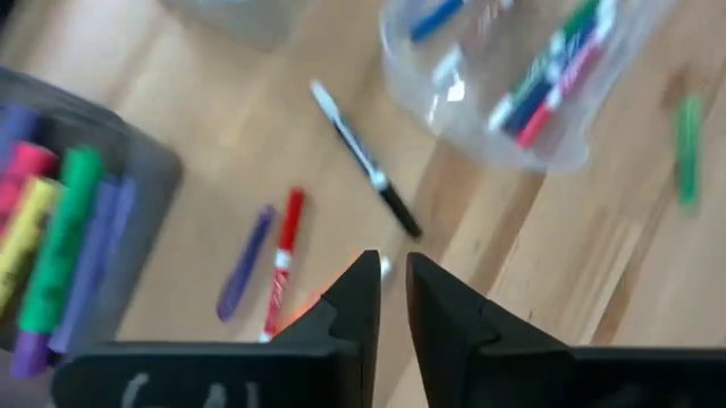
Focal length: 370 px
Q: Could you say whether the green marker at (689, 109) or the red marker at (284, 256) is closer to the end effector tips?
A: the red marker
Q: Where's the yellow marker at (41, 190) relative to the claw, left or right?
A: left
Q: How far in front of the end effector tip, along its axis, is the yellow marker at (41, 190) (cm)?
A: 12.6 centimeters
